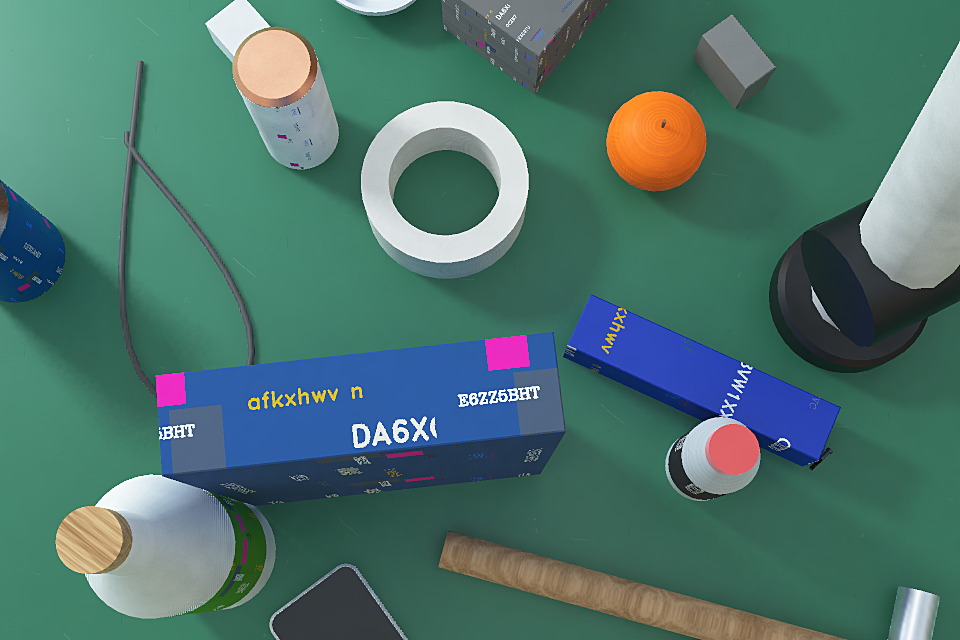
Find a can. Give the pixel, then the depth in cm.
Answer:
(286,96), 80.2 cm

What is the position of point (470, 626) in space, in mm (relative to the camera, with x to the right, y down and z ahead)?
(-6, 205, 871)

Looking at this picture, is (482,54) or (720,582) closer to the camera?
(720,582)

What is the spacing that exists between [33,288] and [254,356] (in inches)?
6.16

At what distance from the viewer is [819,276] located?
80.6 cm

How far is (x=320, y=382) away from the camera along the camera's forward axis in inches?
24.94

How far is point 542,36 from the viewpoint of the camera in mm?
876

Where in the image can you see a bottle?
(713,459)

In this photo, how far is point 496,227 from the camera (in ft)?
2.871

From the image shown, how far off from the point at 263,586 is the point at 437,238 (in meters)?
0.261

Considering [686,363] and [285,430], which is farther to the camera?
[686,363]

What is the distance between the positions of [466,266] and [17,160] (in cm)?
33.4

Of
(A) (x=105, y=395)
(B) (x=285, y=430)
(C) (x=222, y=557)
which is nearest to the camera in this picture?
(B) (x=285, y=430)

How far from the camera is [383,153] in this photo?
2.903 feet

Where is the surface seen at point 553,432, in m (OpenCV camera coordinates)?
(0.035, 0.054, 0.630)

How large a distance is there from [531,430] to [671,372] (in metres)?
0.252

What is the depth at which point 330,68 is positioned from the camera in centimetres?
94.8

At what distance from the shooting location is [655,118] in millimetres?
874

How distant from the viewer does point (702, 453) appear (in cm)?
79.1
